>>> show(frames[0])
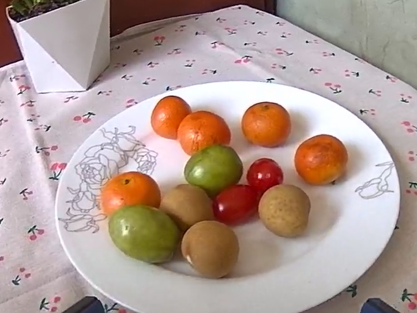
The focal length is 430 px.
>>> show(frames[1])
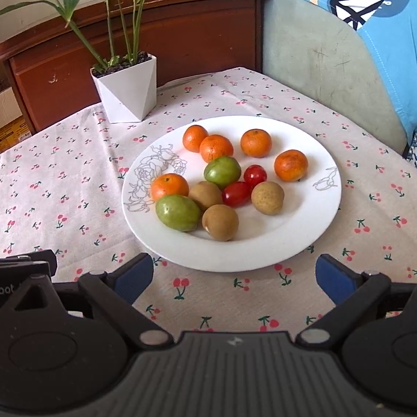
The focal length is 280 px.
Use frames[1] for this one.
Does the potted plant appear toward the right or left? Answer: left
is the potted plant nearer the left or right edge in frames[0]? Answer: left
